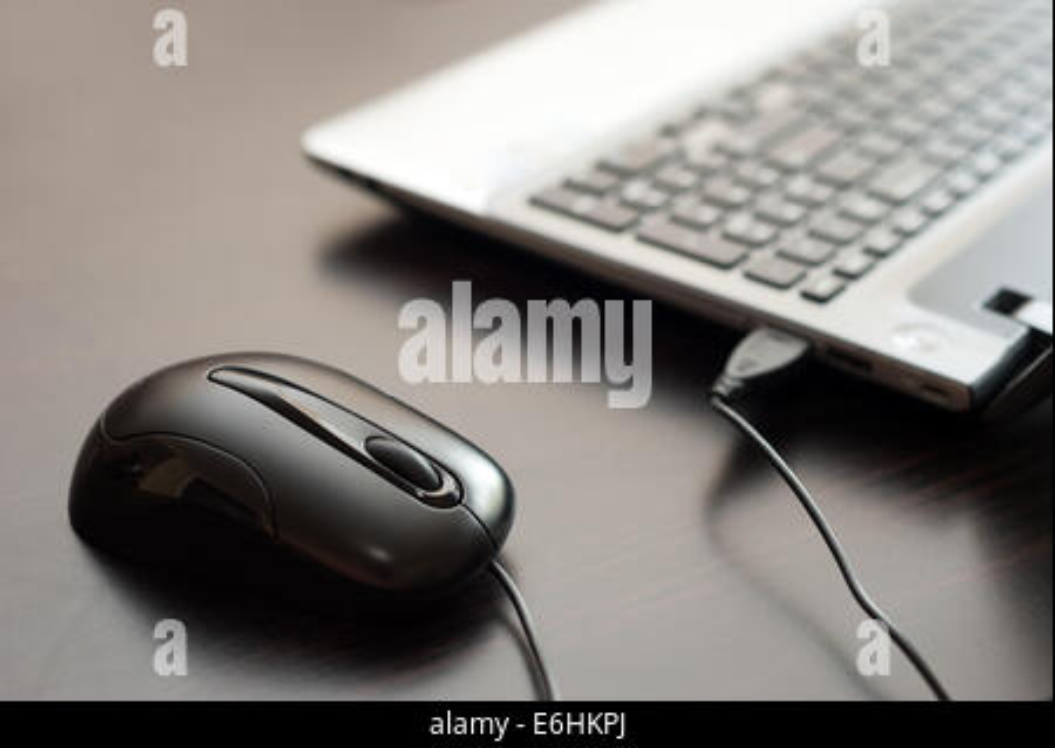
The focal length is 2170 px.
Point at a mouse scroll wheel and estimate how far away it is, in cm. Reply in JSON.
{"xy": [404, 463], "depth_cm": 47.6}
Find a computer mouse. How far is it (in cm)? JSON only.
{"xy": [289, 472], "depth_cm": 47.2}
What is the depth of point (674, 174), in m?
0.607
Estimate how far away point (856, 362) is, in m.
0.539
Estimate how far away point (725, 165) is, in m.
0.615
